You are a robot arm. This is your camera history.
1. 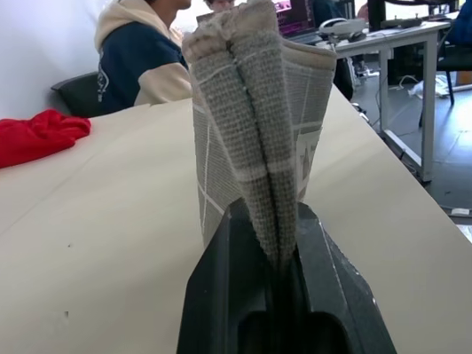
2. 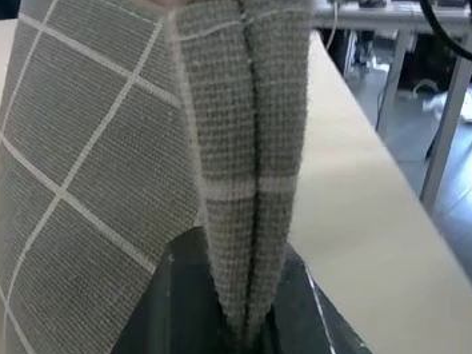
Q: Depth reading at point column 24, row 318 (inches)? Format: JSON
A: {"estimate_in": 5.1}
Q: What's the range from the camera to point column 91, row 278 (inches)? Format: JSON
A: {"estimate_in": 4.5}
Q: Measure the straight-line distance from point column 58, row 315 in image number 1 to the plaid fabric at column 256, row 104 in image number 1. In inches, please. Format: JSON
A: {"estimate_in": 8.9}
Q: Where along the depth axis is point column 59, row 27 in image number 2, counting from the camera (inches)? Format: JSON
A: {"estimate_in": 6.0}
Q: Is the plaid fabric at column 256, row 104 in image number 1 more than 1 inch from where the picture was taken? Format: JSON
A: {"estimate": true}
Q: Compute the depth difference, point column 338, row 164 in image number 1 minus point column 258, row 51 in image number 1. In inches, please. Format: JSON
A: {"estimate_in": 11.3}
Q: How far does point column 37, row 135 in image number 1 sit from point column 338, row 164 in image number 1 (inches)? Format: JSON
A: {"estimate_in": 21.9}
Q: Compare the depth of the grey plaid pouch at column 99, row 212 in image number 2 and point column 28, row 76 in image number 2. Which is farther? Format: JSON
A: {"estimate": "point column 28, row 76 in image number 2"}
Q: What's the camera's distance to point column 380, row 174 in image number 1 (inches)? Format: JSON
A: {"estimate_in": 12.3}
